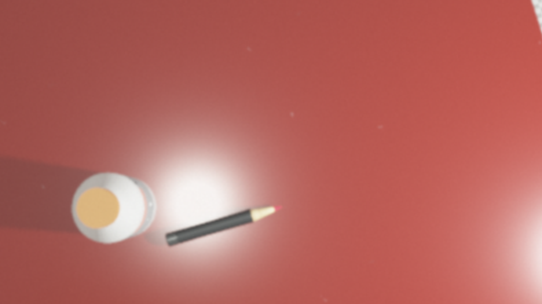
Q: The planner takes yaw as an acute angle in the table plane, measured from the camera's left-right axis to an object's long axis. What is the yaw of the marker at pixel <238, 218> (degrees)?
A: 16°
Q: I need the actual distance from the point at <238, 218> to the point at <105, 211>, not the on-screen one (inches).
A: 6 inches
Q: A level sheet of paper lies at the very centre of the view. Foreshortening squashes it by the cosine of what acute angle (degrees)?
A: 5°
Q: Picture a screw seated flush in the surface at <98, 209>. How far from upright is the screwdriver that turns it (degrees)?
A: 0°
